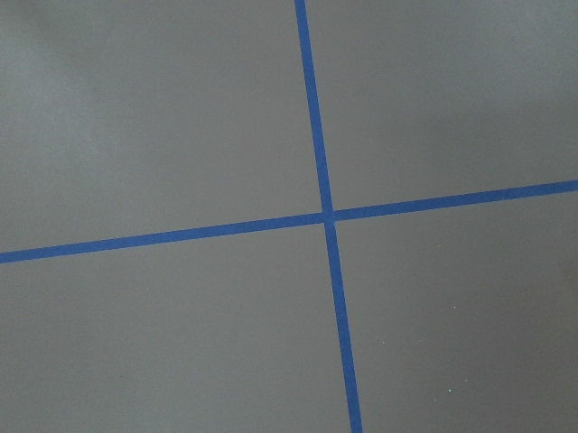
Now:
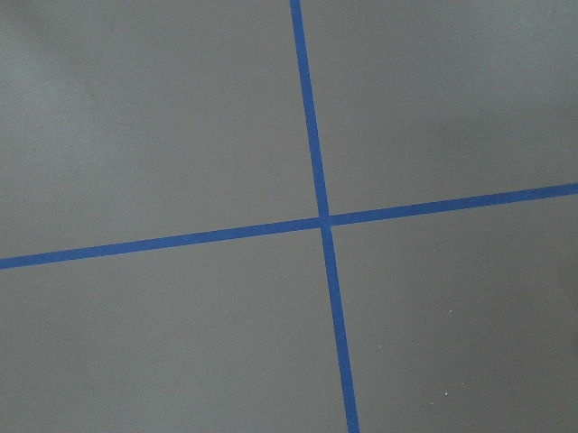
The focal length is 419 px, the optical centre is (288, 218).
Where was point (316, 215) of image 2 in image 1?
[319, 210]
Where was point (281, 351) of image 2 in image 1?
[283, 347]
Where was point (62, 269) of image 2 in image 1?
[63, 263]
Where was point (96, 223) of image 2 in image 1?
[97, 217]
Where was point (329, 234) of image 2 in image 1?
[332, 229]
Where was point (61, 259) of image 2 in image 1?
[62, 253]
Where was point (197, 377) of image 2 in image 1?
[199, 373]
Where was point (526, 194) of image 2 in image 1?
[531, 190]
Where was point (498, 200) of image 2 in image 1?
[503, 196]
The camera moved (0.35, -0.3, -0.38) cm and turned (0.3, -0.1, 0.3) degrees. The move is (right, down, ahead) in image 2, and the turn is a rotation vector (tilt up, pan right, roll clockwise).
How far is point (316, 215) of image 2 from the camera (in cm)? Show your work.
In image 1: (319, 210)
Lens distortion: small
With the camera's turn undone = (319, 210) rotated by (-0.3, 0.1, -0.3) degrees = (320, 212)
Parallax in x = 320 - 316 = 4 px, too small to triangulate
Depth by eye ≈ 39.4 cm
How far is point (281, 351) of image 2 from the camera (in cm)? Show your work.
In image 1: (283, 347)
Lens distortion: small
With the camera's turn undone = (283, 347) rotated by (-0.3, 0.1, -0.3) degrees = (284, 349)
Parallax in x = 284 - 281 = 3 px, too small to triangulate
Depth by eye ≈ 38.2 cm
